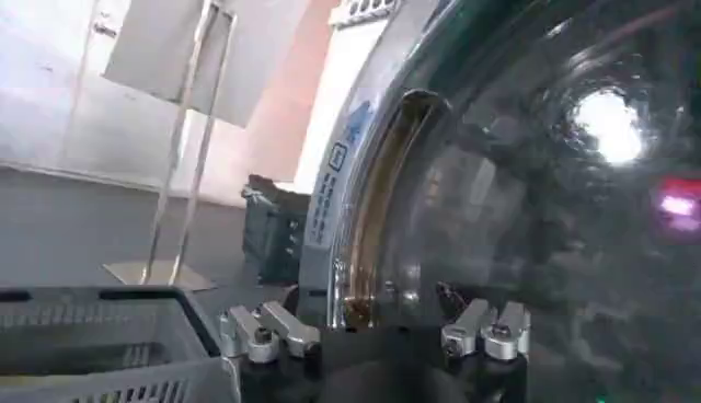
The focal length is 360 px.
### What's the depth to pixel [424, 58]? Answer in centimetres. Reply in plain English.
Looking through the camera, pixel [424, 58] is about 29 cm away.

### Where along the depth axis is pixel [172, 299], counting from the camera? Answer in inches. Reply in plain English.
Seen from the camera, pixel [172, 299] lies at a depth of 32 in.

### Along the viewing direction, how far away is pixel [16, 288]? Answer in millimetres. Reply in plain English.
The estimated depth of pixel [16, 288] from the camera is 648 mm.

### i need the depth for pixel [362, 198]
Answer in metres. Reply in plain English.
The distance between the lens and pixel [362, 198] is 0.32 m.

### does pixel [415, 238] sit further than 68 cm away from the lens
no

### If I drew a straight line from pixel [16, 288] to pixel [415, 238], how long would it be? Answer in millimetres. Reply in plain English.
Measured in 3D, the distance from pixel [16, 288] to pixel [415, 238] is 743 mm.

